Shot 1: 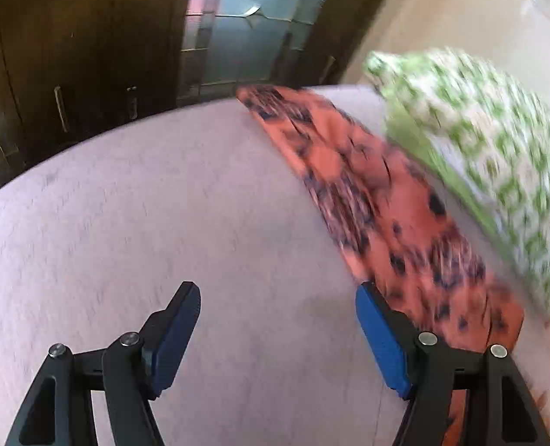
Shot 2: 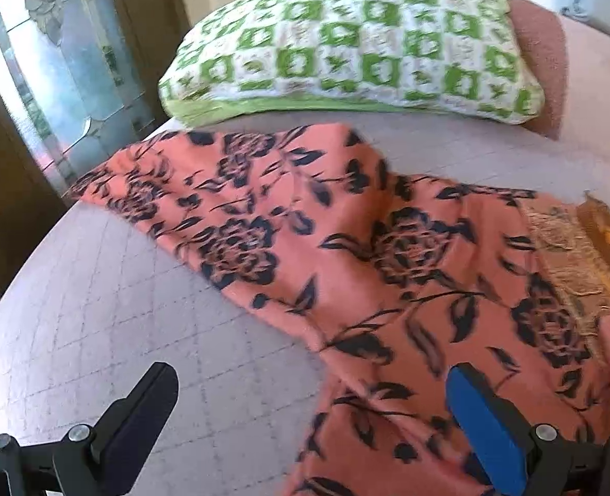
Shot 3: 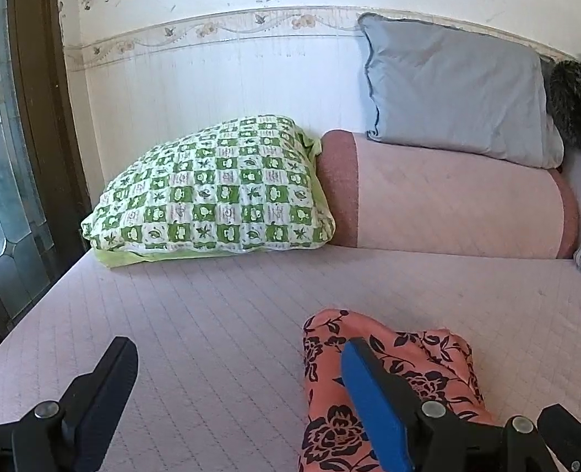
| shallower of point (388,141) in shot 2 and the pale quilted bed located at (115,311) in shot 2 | The pale quilted bed located at (115,311) in shot 2. |
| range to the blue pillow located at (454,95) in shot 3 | 0.768 metres. |
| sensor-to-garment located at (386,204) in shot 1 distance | 0.233 metres. |
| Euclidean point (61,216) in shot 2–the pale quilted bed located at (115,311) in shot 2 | 0.573 metres. |
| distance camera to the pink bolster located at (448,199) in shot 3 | 0.743 metres. |
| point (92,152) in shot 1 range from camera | 0.177 metres. |
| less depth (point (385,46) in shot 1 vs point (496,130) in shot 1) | Point (496,130) in shot 1. |
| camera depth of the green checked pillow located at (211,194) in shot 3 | 0.669 metres. |
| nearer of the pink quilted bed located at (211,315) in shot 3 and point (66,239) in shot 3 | The pink quilted bed located at (211,315) in shot 3. |
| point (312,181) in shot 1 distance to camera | 0.218 metres. |
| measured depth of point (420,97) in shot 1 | 0.243 metres. |
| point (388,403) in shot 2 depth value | 0.128 metres. |
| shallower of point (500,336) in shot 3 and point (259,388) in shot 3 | Point (259,388) in shot 3. |
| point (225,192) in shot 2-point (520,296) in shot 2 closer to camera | Point (520,296) in shot 2. |
